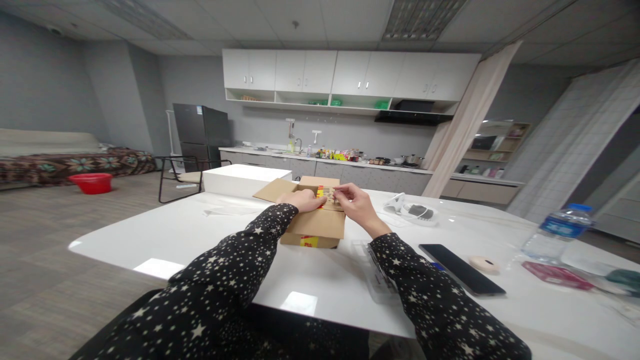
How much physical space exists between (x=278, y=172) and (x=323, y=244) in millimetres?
528

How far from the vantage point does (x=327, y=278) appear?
0.33 m

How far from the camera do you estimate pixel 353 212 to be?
33.4 cm

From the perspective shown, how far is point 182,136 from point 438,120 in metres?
3.94

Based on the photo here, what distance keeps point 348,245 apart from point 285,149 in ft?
9.23

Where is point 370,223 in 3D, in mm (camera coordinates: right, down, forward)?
(104, 109, 317)

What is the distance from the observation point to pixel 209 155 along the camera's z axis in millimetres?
2795

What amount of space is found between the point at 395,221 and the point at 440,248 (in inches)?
7.34

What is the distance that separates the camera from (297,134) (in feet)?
9.35

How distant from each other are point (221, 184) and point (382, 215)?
759 mm

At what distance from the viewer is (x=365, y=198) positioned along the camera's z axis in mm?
338

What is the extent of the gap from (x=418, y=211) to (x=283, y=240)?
1.768ft

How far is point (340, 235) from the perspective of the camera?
33.1 cm

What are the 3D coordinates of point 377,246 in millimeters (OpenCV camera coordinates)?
(112, 165, 305)

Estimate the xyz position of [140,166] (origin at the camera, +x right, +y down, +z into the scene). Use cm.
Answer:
(-392.1, -46.2, 345.1)

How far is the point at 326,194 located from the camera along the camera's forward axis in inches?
19.00

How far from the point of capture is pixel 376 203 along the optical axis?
83.0 cm

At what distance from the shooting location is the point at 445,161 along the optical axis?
205.7 centimetres
